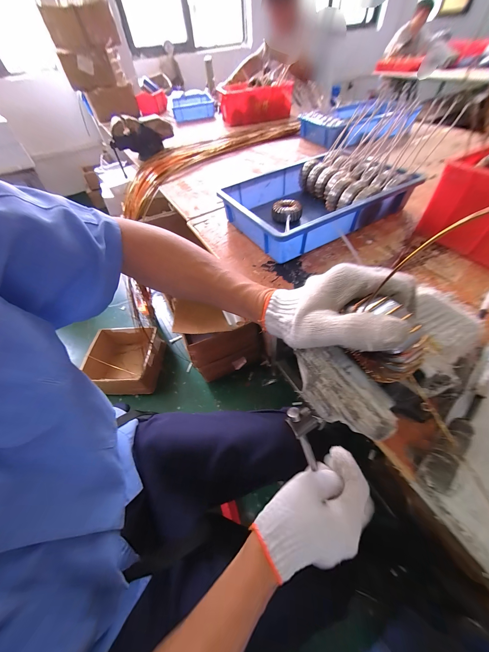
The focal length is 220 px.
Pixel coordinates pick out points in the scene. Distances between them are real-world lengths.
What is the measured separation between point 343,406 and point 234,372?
1.01 metres

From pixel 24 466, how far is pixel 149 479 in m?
0.21

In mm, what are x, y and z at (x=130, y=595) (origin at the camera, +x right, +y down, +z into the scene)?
(-155, 368, 304)

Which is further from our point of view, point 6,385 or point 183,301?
point 183,301

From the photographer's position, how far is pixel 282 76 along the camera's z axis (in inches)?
48.80

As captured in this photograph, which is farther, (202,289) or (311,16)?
(311,16)

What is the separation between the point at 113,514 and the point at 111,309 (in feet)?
4.80

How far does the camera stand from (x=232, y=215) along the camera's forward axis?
22.73 inches

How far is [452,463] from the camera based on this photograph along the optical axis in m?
0.23

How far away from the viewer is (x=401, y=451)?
269mm

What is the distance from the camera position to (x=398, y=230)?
524 millimetres

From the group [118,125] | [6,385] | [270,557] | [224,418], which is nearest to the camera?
[6,385]

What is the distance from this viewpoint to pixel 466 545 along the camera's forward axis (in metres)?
0.22

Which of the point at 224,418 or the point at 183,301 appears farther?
the point at 183,301

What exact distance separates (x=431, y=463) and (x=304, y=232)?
396 mm

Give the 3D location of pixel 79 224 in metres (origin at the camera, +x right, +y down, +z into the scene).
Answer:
(-0.176, -0.108, 0.239)

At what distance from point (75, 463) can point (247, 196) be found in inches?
26.81

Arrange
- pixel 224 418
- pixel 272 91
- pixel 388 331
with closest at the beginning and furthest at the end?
pixel 388 331 < pixel 224 418 < pixel 272 91

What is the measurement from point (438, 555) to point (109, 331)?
1522 mm

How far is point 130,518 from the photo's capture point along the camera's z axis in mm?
333

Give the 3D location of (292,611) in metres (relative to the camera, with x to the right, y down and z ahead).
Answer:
(0.070, 0.418, 0.326)

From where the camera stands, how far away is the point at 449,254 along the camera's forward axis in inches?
18.20

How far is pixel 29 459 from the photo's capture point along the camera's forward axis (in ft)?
0.70
